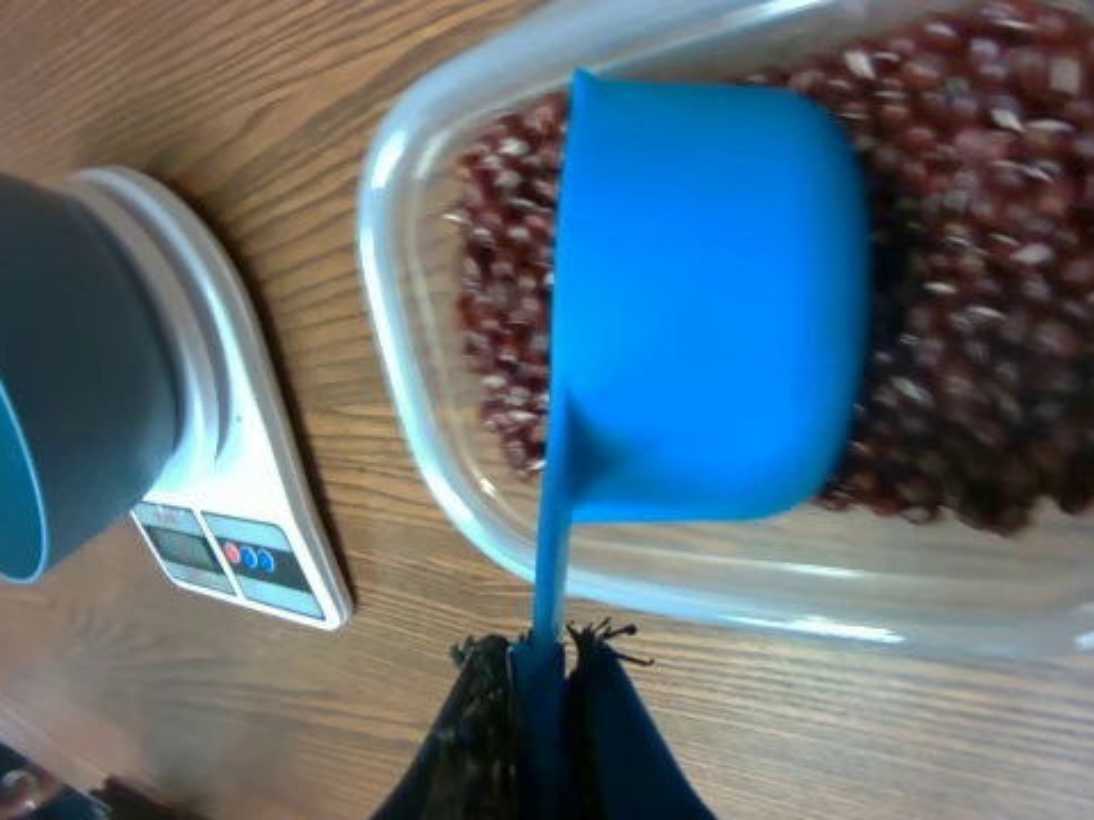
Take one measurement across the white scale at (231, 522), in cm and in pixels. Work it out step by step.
Actual size ≈ 21.8 cm
Opposite edges: (112, 169), (260, 612)
Size in the image = √((260 - 112)² + (612 - 169)²) = 467 px
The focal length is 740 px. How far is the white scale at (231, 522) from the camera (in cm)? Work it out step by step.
Depth = focal length · actual size / size in the image = 740 · 21.8 / 467 = 34.5 cm
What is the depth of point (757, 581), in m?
0.149
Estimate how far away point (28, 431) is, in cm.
23.0
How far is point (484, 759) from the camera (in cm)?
6.2
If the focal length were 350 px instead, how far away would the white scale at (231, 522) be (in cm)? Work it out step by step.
Depth = focal length · actual size / size in the image = 350 · 21.8 / 467 = 16.3 cm
